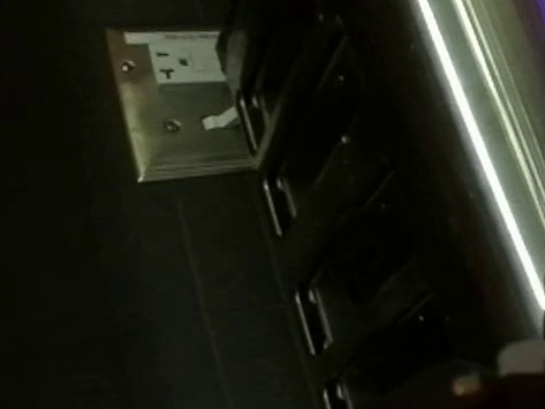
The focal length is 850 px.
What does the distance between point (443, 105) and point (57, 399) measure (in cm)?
26.0

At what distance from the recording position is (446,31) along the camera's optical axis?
0.307 m

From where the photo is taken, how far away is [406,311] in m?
0.347

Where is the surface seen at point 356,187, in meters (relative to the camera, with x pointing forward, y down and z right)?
(0.363, -0.008, 0.036)

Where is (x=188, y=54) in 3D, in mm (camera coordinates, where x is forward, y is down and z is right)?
(571, -96, -51)

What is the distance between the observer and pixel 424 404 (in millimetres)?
112

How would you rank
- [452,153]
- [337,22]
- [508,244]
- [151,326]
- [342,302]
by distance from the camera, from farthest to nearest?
[151,326] > [342,302] > [337,22] > [452,153] > [508,244]

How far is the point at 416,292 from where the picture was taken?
33.3 cm

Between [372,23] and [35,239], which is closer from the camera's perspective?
[372,23]

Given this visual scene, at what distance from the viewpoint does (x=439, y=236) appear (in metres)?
0.307

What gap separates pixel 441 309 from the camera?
1.036ft

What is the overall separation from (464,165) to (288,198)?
18.5cm

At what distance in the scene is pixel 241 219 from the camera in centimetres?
52.4

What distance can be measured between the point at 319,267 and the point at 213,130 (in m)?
0.154

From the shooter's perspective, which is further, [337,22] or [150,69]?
[150,69]

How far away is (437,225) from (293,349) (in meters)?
0.204

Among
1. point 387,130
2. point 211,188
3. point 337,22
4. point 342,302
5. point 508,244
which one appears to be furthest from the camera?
point 211,188

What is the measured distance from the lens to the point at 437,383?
11.7 centimetres

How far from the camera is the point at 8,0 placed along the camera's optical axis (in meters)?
0.562

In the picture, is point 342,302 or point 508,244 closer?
point 508,244

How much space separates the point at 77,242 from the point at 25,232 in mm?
26

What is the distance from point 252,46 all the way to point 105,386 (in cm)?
19.4

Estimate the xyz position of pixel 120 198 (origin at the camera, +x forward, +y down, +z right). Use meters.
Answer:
(0.514, -0.003, -0.084)
